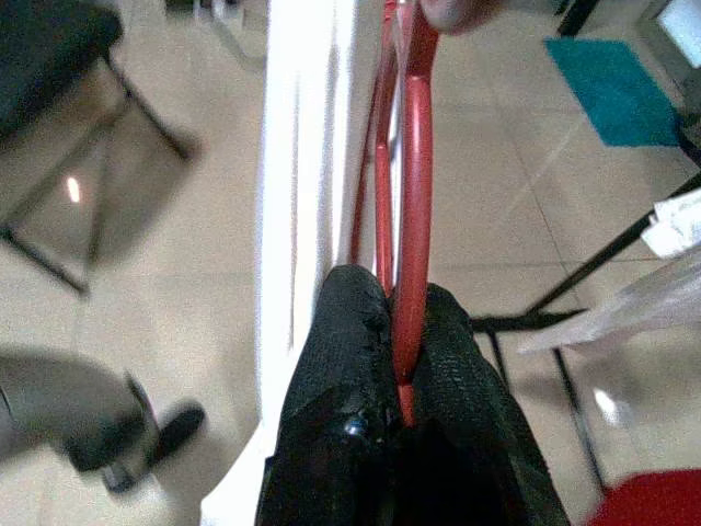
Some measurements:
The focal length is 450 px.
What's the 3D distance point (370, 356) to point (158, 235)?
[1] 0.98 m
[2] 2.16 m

[1]

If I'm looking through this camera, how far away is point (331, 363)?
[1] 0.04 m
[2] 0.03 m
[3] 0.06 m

[3]

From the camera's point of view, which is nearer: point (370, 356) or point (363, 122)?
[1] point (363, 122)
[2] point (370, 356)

[2]

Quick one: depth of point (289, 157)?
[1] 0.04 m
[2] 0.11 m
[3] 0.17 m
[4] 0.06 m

[2]

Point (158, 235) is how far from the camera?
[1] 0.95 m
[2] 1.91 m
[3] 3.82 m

[1]

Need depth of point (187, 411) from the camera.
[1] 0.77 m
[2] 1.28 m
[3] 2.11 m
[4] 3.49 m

[1]

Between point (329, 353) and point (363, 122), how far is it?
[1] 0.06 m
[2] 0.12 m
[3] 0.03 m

[1]

